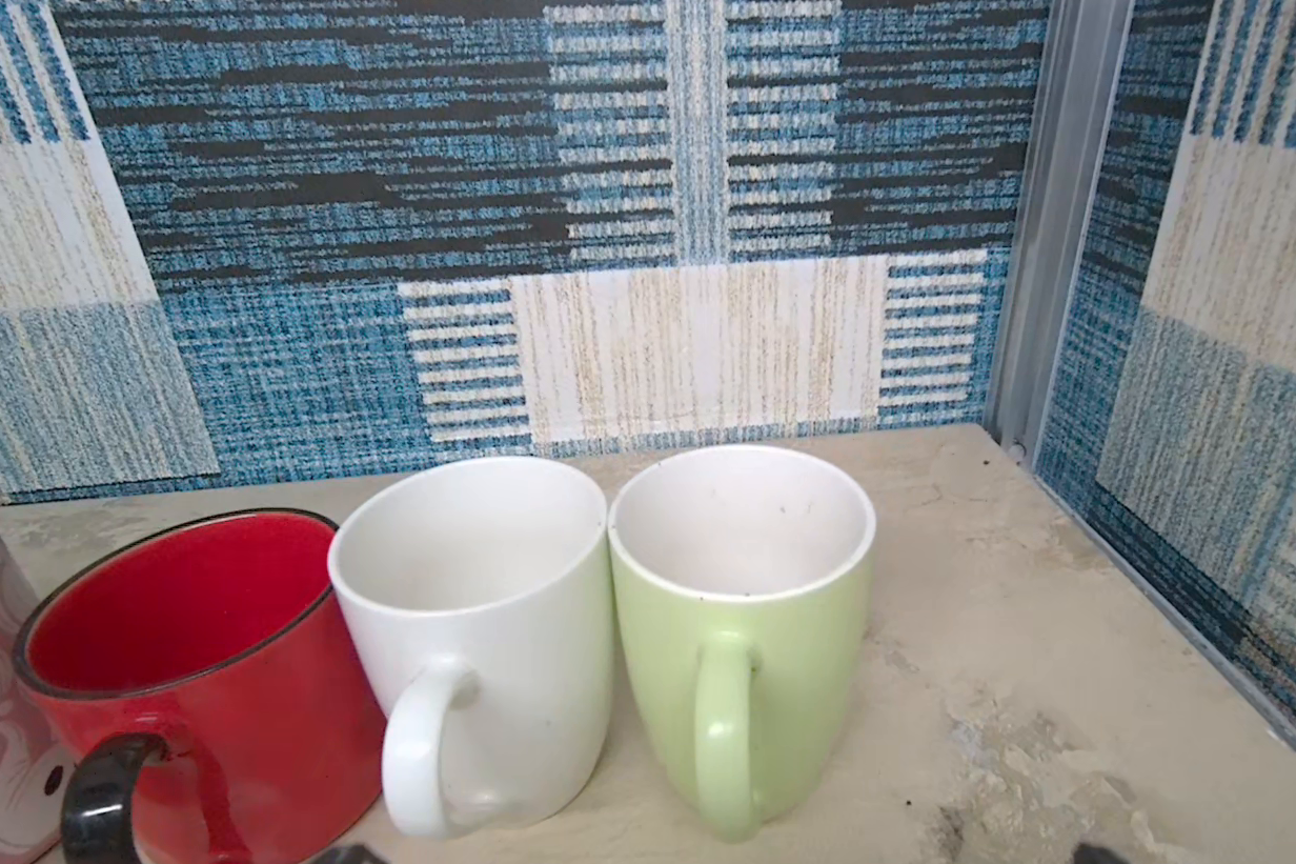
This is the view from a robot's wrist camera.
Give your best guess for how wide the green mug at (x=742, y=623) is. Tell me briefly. Probably around 2.8 inches.
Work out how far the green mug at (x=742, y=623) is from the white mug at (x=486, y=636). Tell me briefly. Around 2.7 inches.
